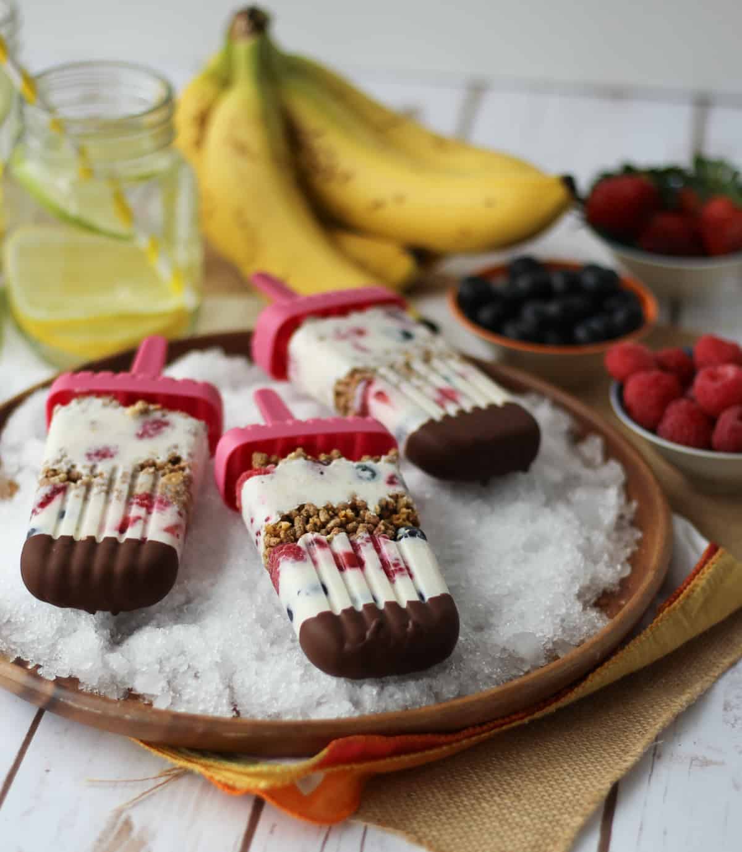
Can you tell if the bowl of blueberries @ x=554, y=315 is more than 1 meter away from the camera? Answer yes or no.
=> no
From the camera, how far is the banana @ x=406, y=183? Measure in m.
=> The banana @ x=406, y=183 lies at roughly 0.711 meters from the camera.
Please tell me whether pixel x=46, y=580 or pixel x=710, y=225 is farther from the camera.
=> Out of pixel x=46, y=580 and pixel x=710, y=225, the one further from the camera is pixel x=710, y=225.
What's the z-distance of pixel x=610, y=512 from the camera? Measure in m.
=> The picture puts pixel x=610, y=512 at a depth of 0.554 meters.
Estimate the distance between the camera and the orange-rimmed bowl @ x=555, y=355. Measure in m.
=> Measured from the camera, the orange-rimmed bowl @ x=555, y=355 is 0.642 meters away.
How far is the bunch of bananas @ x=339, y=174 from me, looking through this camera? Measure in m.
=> Along the camera's viewing axis, the bunch of bananas @ x=339, y=174 is 0.721 meters out.
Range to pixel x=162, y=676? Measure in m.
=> The depth of pixel x=162, y=676 is 0.487 meters.
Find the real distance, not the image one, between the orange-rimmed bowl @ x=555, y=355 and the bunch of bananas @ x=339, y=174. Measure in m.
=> The distance from the orange-rimmed bowl @ x=555, y=355 to the bunch of bananas @ x=339, y=174 is 0.147 meters.
